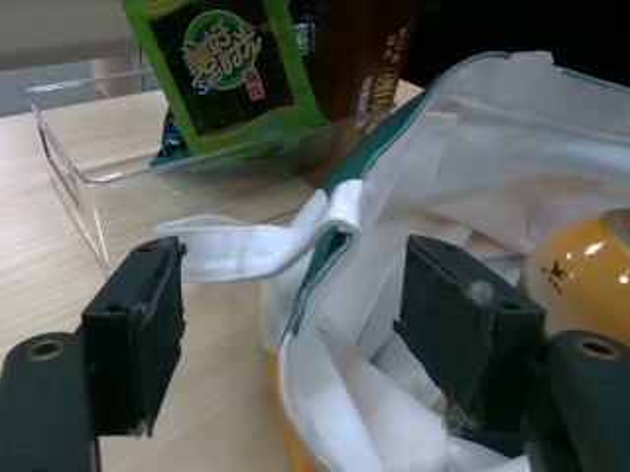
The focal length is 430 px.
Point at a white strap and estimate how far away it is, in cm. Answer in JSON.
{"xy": [237, 250], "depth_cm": 17.0}
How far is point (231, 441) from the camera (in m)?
0.21
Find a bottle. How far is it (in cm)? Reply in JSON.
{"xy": [599, 270], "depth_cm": 12.6}
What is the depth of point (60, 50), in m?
1.39
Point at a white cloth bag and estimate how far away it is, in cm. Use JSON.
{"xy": [524, 146], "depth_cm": 26.4}
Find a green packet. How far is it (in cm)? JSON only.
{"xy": [217, 44], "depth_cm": 28.9}
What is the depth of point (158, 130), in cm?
44.8
